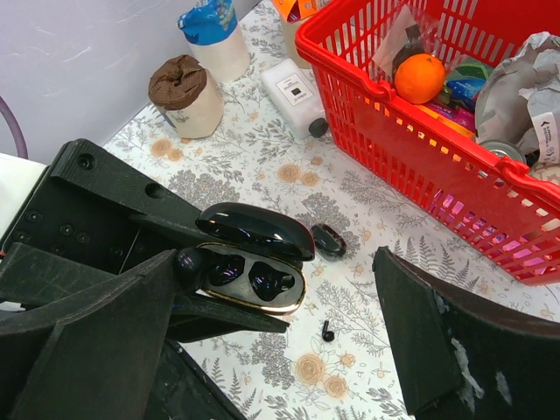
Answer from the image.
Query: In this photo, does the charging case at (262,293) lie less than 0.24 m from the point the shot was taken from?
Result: Yes.
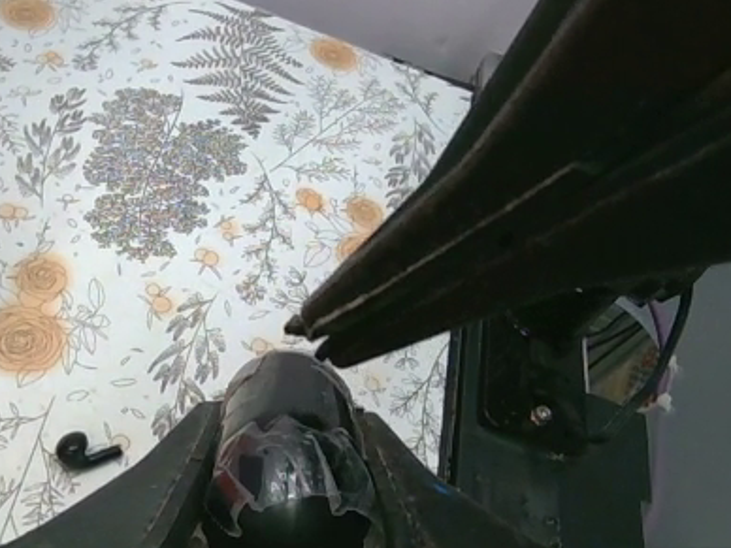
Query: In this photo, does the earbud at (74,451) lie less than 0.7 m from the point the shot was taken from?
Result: Yes.
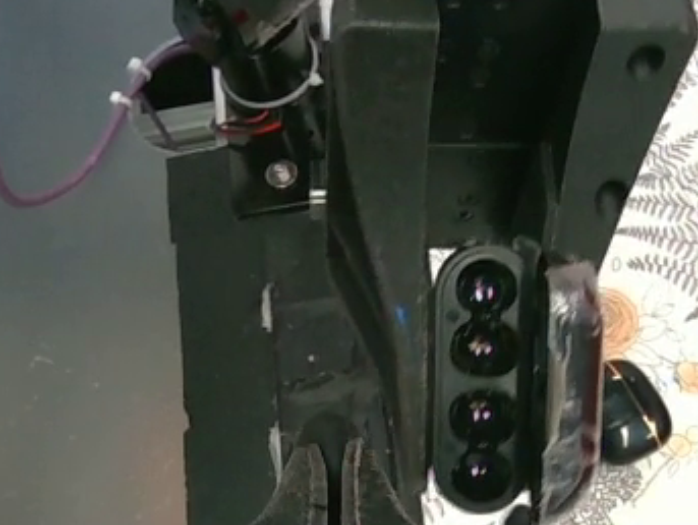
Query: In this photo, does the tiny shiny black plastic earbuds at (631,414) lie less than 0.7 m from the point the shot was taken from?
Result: Yes.
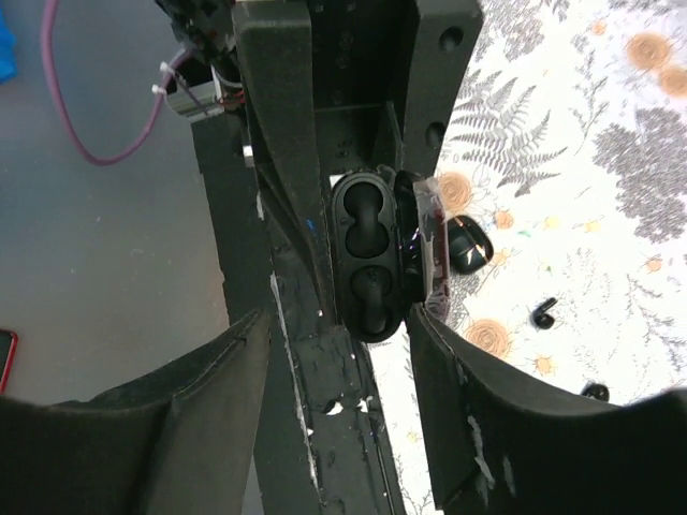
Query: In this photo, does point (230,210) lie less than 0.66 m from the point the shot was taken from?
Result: Yes.
